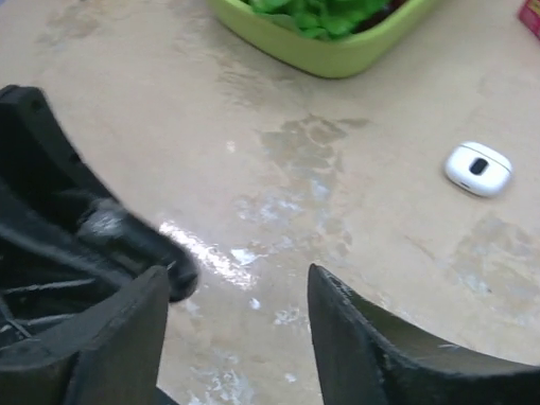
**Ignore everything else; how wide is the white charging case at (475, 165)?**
I'd put it at 5.3 cm.

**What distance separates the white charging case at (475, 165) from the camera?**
Close to 38.0 cm.

